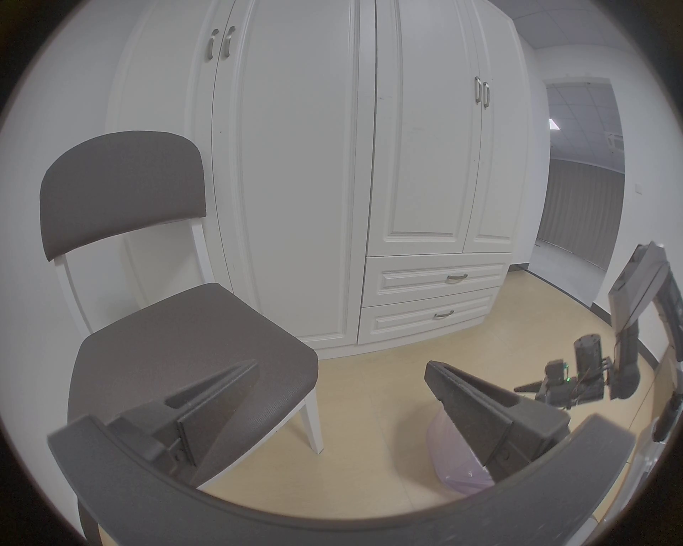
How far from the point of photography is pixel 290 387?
7.21 inches

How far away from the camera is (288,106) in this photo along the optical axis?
327 mm

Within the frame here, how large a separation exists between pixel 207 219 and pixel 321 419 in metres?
0.675

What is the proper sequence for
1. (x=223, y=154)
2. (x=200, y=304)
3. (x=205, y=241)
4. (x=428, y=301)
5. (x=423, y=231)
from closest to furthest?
(x=200, y=304) → (x=223, y=154) → (x=205, y=241) → (x=423, y=231) → (x=428, y=301)

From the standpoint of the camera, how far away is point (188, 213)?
0.322 meters

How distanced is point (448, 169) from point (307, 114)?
0.436 metres

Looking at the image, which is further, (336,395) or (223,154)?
(336,395)

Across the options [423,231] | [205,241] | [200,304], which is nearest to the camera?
[200,304]

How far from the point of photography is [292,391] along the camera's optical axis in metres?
0.181

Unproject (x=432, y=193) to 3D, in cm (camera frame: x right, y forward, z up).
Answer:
(27.7, 49.9, 24.3)

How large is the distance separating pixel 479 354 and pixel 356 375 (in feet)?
1.988

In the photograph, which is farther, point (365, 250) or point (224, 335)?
point (365, 250)

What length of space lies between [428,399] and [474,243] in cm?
61.3

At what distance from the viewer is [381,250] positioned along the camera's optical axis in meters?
0.544

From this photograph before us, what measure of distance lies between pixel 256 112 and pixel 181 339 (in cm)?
49.0

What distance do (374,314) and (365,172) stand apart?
0.463 metres

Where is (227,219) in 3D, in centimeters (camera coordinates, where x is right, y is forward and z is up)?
(-28.7, 41.1, 13.8)

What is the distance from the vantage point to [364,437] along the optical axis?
0.438m

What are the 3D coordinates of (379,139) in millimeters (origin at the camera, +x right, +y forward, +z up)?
(100, 404, 344)

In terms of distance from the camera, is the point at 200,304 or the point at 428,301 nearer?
the point at 200,304

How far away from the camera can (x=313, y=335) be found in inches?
24.99

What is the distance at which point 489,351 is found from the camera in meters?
0.716

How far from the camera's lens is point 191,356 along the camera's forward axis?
197 mm
